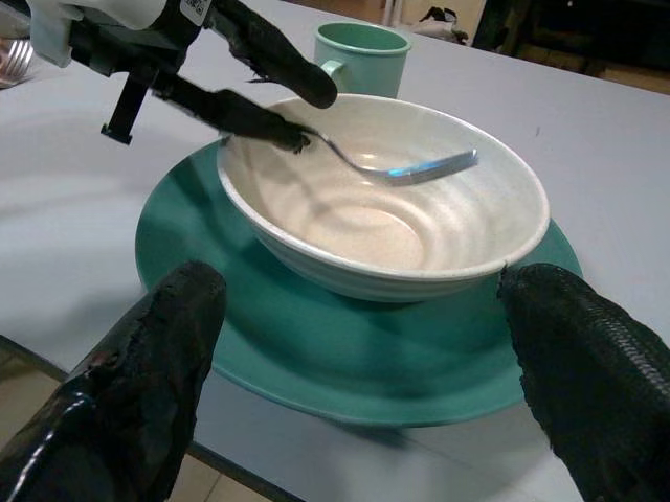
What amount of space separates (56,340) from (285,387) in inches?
4.42

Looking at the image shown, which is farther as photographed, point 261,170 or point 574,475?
point 261,170

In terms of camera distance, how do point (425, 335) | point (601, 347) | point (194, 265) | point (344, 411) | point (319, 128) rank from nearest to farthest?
point (601, 347) < point (194, 265) < point (344, 411) < point (425, 335) < point (319, 128)

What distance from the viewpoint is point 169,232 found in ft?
0.72

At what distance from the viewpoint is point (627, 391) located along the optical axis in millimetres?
62

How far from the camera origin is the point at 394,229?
0.26m

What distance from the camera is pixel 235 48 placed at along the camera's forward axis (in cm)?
20.7

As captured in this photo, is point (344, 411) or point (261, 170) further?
point (261, 170)

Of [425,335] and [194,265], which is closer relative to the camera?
[194,265]

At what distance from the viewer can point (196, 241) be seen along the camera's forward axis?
8.86 inches

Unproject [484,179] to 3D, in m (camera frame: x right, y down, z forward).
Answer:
(0.086, -0.039, 0.240)

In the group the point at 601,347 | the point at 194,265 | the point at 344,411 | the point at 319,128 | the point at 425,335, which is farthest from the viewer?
the point at 319,128

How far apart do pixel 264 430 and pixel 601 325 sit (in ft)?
0.44

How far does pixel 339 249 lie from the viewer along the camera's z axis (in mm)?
241

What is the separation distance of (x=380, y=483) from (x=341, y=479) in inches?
0.58

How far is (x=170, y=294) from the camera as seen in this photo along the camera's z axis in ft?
0.26

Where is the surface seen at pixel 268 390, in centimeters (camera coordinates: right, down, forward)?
(-2.4, 5.2, 15.6)

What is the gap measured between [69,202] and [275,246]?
17.1cm

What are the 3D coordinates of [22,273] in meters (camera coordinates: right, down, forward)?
(-0.161, 0.013, 0.221)

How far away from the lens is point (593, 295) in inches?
3.05

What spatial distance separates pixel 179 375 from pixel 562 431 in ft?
0.23

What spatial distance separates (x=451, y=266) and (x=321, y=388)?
0.10 m

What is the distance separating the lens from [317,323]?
202 mm
